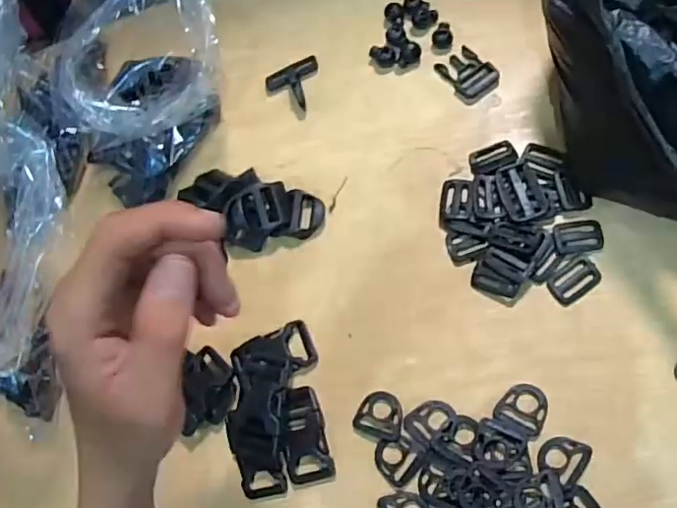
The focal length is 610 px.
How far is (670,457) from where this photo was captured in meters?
0.32

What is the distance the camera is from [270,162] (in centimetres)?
47.1

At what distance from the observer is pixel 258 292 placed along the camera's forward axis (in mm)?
435

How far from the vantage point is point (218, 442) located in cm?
40.5

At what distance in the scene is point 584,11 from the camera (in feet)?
0.99

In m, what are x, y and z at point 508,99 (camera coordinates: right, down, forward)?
(0.125, -0.116, 0.433)

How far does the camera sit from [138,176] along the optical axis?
47.6 centimetres

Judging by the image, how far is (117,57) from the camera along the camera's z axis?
0.54 meters

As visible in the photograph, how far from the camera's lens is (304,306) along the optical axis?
421 mm

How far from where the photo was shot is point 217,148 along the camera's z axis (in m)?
0.49
